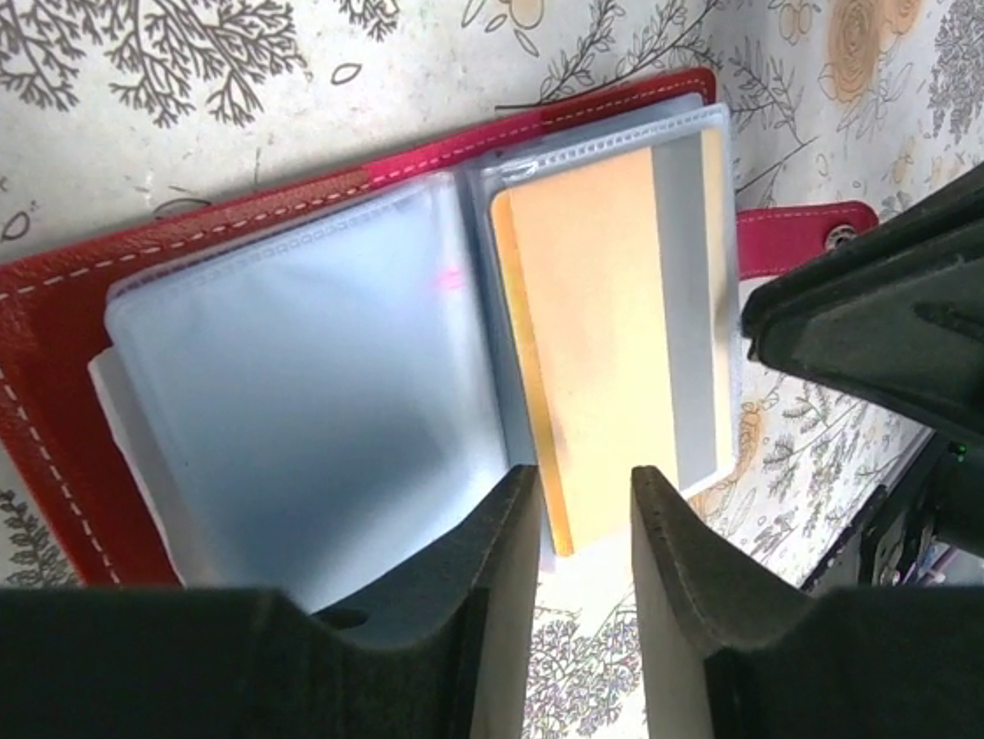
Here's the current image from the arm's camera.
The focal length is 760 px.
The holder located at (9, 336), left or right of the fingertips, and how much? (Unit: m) left: 0.069 m
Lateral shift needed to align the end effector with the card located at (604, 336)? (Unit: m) right: 0.003 m
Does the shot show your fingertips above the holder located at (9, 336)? no
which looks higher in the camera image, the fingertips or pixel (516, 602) the fingertips
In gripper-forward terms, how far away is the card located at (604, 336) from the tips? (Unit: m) 0.029 m
